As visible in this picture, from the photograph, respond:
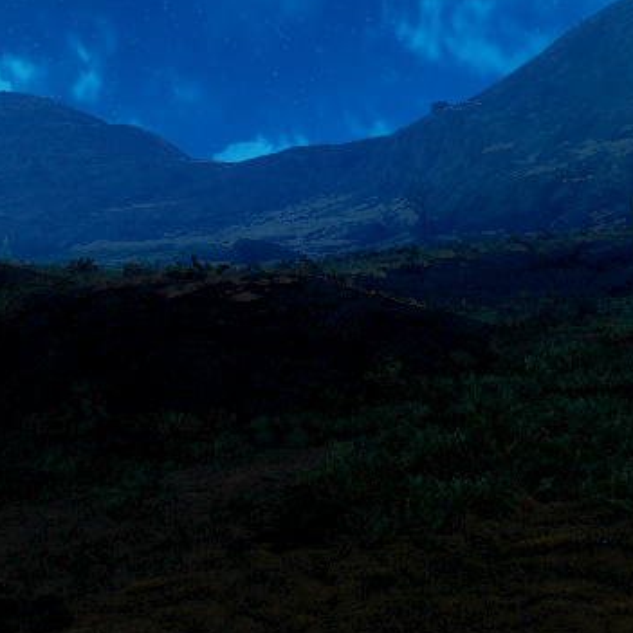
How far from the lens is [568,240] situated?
24.1 metres

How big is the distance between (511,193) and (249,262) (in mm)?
25606

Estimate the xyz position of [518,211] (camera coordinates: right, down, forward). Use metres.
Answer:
(18.22, -9.52, 51.92)

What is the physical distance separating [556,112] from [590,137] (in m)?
11.5

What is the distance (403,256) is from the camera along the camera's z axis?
22.9 metres

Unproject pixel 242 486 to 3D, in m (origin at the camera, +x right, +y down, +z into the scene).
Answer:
(-0.55, 1.25, 4.33)

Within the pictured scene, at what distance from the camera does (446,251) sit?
23.8 meters

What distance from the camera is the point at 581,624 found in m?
1.79

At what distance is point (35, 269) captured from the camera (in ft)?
45.0

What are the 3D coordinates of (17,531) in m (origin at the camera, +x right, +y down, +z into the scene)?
(-2.02, 1.44, 3.93)

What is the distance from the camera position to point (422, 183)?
7898cm

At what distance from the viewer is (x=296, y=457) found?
5094 mm

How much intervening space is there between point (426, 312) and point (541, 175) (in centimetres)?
4909

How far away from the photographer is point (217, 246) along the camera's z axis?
62.1 metres

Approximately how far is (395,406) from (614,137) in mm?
62424

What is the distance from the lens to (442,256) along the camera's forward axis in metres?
23.3

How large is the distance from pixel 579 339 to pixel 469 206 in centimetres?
5241
